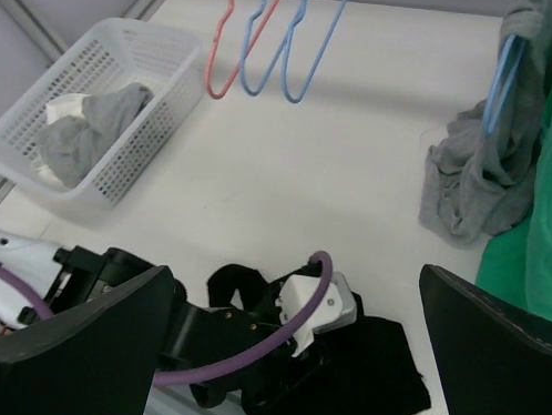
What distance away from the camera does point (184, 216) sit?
0.678 metres

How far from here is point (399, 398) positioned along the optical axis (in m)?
0.457

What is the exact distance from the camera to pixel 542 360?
0.237ft

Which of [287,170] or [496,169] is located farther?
[287,170]

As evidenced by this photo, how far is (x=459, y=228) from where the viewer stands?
20.46 inches

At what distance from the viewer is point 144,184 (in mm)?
736

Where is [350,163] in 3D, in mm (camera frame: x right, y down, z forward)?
(113, -66, 650)

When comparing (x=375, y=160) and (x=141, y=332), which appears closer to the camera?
(x=141, y=332)

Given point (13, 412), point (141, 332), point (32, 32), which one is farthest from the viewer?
point (32, 32)

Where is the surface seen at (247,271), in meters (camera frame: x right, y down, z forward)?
(-0.038, 0.086, 0.583)

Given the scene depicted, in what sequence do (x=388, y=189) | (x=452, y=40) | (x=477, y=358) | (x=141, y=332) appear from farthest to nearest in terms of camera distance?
(x=452, y=40), (x=388, y=189), (x=141, y=332), (x=477, y=358)

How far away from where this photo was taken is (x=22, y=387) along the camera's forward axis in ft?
0.236

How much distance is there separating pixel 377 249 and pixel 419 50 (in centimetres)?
38.2

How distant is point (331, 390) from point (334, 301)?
0.533ft

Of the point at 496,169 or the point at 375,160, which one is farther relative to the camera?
the point at 375,160

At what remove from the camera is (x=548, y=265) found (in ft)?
1.026

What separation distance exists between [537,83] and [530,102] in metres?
0.026

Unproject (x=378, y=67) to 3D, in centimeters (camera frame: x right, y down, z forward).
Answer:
(17.6, -24.0, 73.9)

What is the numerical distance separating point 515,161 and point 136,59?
0.709 meters

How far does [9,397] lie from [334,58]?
782 millimetres

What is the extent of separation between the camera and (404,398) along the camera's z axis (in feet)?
1.501

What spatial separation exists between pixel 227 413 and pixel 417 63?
607mm

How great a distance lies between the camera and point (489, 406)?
3.67 inches
